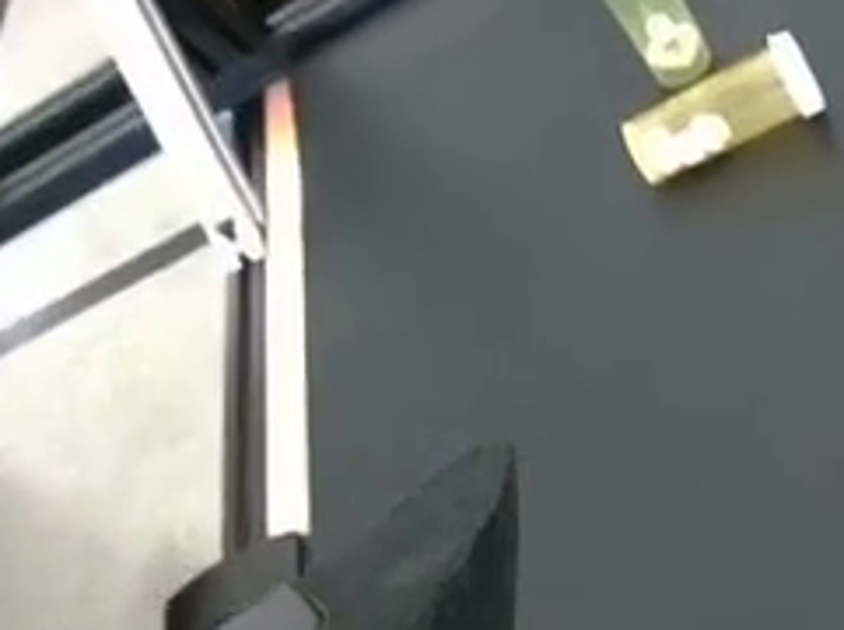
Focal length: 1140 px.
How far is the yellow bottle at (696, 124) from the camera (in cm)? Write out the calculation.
Real size ≈ 6.3 cm
Opposite edges: (632, 157), (808, 69)
Size in the image = √((808 - 632)² + (157 - 69)²) = 197 px
Distance = focal length · real size / size in the image = 1140 · 6.3 / 197 = 36.5 cm
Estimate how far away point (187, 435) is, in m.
1.717
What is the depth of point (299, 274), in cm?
45.1
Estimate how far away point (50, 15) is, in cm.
280.4
